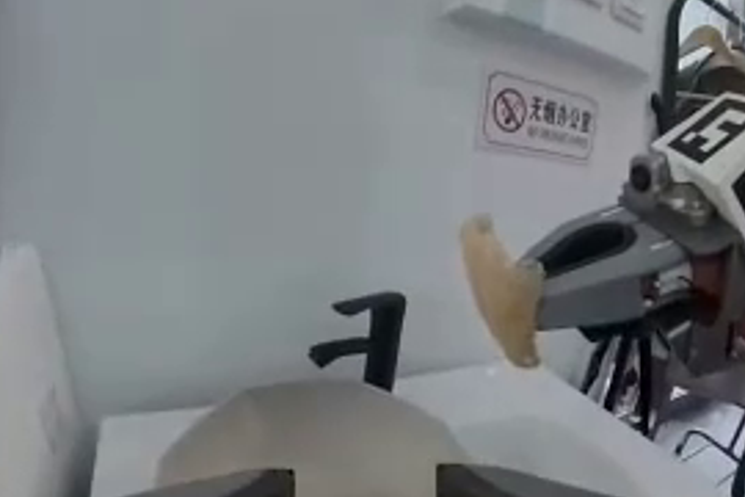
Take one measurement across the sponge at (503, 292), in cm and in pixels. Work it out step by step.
Real size ≈ 3.9 cm
Edge pixels: (475, 303), (542, 277)
Apparent size = √((542 - 475)² + (303 - 277)²) = 72 px
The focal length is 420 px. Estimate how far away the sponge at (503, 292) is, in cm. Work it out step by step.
Depth = focal length × real size / apparent size = 420 × 3.9 / 72 = 22.8 cm
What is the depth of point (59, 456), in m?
0.391
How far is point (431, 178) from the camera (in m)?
0.589
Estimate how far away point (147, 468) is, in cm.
41.3
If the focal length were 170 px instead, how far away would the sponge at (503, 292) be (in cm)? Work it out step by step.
Depth = focal length × real size / apparent size = 170 × 3.9 / 72 = 9.2 cm
